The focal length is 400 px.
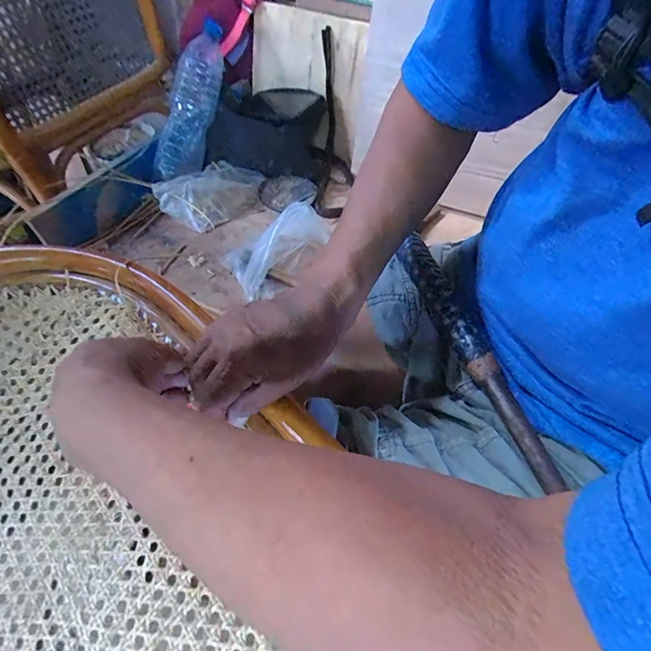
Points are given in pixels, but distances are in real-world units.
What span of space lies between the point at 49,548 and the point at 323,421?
23.2 centimetres

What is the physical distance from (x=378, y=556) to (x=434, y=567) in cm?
1.4

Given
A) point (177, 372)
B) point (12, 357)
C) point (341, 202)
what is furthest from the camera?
point (341, 202)

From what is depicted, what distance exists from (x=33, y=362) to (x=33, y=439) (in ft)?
0.231

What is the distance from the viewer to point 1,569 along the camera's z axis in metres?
0.310

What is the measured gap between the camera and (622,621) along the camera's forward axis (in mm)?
75

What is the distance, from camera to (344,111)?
73.9 cm

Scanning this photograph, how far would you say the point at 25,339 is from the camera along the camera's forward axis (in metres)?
0.369

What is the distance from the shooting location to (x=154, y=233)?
67.2cm

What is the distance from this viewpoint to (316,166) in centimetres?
76.0

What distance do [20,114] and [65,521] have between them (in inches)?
27.21

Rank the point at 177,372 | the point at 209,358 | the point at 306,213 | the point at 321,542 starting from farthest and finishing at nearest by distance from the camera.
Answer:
the point at 306,213, the point at 177,372, the point at 209,358, the point at 321,542

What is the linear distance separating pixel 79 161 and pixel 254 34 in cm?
40.6

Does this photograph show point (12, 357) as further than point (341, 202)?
No

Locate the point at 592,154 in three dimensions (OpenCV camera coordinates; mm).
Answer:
(156, -100, 231)

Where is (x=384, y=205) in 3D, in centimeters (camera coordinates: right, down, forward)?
(4.5, -9.1, 30.0)

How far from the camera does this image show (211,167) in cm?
71.5

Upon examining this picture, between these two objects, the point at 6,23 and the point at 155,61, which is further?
the point at 155,61

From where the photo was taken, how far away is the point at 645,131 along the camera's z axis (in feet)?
0.668

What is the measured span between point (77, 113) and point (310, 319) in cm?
71.6

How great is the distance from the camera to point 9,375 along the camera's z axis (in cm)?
36.7

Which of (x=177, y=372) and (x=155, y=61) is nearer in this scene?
(x=177, y=372)

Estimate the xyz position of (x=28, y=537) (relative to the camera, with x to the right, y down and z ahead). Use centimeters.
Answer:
(-23.6, 16.8, 31.3)
